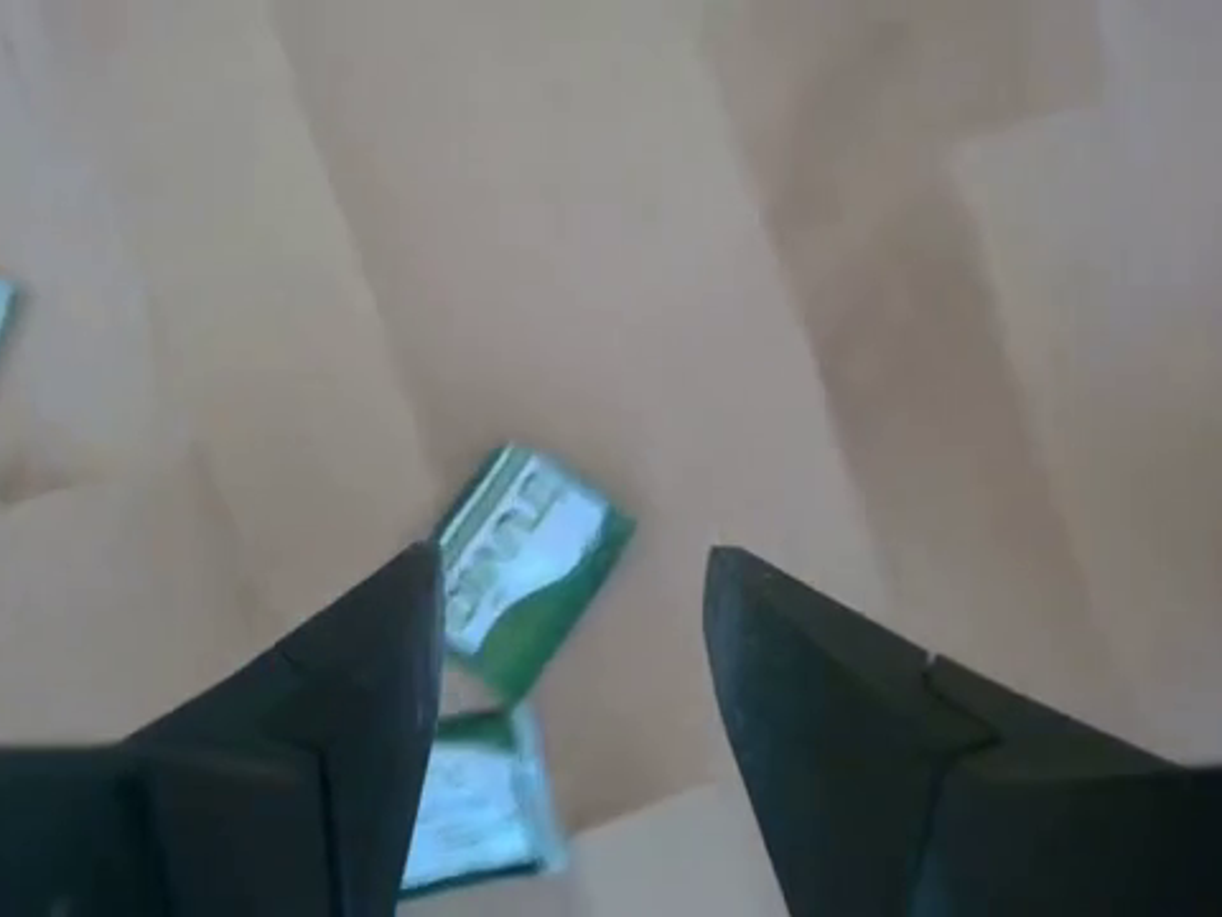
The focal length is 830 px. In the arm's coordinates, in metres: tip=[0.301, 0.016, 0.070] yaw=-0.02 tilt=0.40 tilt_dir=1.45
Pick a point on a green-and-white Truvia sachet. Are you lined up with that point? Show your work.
Green-and-white Truvia sachet: at (535, 533)
Going straight down, the gripper lands at: (530, 552)
Gap right in the image ≈ 0.001 m
Gap up in the image ≈ 0.004 m
Image right, in the arm's axes = (cos(yaw), sin(yaw)) = (cos(-0.02), sin(-0.02)) = (1.000, -0.020)
Image up, in the arm's axes = (-sin(yaw), cos(yaw)) = (0.020, 1.000)
Move = gap right × image right + gap up × image up = 0.001 × (1.000, -0.020) + 0.004 × (0.020, 1.000) = (0.001, 0.004) m
Goal = tip + move = (0.301, 0.016) + (0.001, 0.004) = (0.302, 0.020) m
Distance to move = √(0.001² + 0.004²) = 0.004 m
Lined up (within 0.02 m)? 0.004 < 0.02, so yes
